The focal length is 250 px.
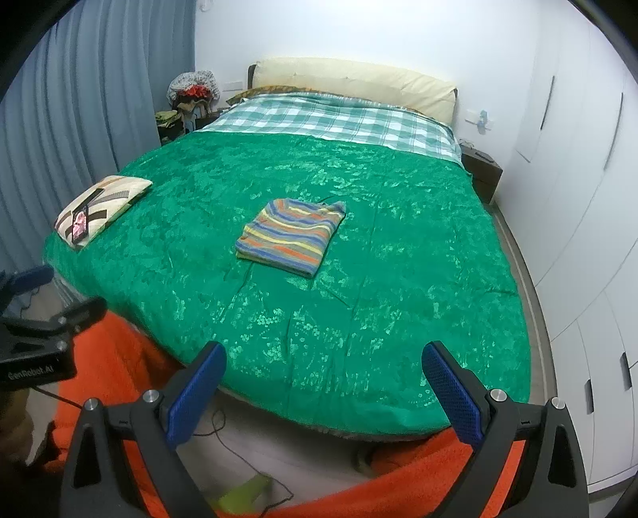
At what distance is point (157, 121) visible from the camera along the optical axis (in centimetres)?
151.0

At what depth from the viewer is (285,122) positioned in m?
1.394

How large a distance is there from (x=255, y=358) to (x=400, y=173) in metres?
0.894

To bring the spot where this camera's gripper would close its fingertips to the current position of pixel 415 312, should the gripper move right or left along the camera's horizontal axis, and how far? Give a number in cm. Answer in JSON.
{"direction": "right", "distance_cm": 18.0}

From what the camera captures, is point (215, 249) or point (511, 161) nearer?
point (215, 249)

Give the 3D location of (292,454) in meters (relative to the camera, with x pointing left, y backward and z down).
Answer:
(0.093, -0.600, 0.577)

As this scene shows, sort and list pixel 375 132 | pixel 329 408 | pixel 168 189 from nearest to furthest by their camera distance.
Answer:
pixel 329 408
pixel 168 189
pixel 375 132

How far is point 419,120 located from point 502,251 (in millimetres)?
1302

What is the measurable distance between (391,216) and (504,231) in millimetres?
1593

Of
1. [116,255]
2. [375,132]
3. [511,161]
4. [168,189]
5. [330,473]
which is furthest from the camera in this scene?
[511,161]

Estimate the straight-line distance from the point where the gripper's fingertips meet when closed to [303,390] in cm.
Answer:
26.2

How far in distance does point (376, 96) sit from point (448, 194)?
120.1 centimetres

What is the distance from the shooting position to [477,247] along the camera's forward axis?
58.9 centimetres

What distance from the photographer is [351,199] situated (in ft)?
2.384

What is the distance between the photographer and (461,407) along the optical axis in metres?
0.071

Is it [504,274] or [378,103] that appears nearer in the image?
[504,274]

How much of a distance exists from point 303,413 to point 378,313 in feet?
0.733

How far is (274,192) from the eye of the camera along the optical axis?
72.9 cm

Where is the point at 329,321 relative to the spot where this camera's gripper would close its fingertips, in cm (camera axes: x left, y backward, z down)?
(-1.1, -29.4, 5.3)

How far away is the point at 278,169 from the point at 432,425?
907 mm

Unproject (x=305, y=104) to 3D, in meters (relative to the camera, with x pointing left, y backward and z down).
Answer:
(0.121, -1.463, -1.197)

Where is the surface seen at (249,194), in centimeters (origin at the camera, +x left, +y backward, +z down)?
(22.8, -71.3, -23.8)

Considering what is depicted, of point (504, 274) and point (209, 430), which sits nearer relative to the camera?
point (504, 274)

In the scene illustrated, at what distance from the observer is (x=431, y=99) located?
136.4cm

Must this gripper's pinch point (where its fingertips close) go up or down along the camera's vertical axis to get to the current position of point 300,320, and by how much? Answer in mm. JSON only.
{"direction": "down", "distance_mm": 50}

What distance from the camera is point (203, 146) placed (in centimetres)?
107.5

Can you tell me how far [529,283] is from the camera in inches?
45.88
